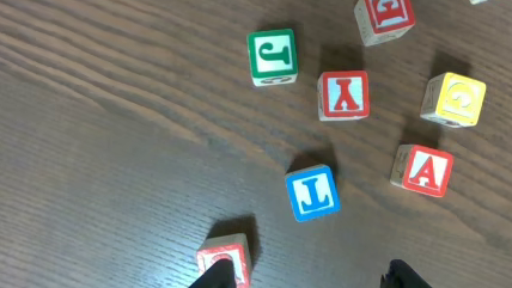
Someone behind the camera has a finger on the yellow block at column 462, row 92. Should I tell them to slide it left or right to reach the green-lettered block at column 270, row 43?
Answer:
left
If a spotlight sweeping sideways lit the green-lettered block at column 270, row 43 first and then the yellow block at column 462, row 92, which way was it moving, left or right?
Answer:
right
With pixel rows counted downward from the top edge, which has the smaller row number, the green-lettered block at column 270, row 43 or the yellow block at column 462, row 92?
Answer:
the green-lettered block
